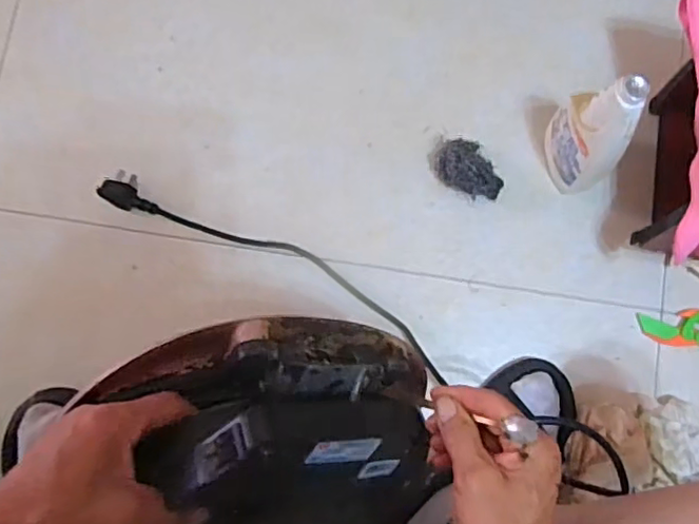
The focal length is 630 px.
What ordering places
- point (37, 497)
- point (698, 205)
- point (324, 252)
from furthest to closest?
point (324, 252) → point (698, 205) → point (37, 497)

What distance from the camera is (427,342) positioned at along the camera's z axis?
733mm

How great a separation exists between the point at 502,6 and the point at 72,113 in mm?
542

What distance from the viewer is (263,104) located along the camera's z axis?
0.813 m

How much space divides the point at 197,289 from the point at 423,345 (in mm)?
270

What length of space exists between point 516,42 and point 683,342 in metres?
0.438

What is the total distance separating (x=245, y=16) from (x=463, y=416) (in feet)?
1.986

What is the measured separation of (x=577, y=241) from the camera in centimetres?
74.6

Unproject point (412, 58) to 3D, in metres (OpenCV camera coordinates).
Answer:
(0.081, -0.251, 0.787)

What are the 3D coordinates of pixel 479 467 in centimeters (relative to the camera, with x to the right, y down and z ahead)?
(8.2, 13.0, 39.0)

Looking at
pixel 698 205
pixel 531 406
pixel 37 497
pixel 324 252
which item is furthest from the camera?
pixel 324 252

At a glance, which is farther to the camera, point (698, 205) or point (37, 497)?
point (698, 205)

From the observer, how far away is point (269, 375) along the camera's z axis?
46.5 cm

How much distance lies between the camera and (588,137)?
2.070 feet

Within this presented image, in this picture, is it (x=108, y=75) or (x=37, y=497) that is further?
(x=108, y=75)

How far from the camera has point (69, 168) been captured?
2.647 feet

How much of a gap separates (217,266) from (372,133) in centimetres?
24.1

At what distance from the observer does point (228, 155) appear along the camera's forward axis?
0.807 metres

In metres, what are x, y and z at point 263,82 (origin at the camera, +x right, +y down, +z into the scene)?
(-0.100, -0.219, 0.814)

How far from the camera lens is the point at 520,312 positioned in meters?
0.742

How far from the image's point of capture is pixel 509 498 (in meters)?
0.378

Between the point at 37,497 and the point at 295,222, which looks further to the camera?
the point at 295,222

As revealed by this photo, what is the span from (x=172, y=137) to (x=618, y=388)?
61.1 cm
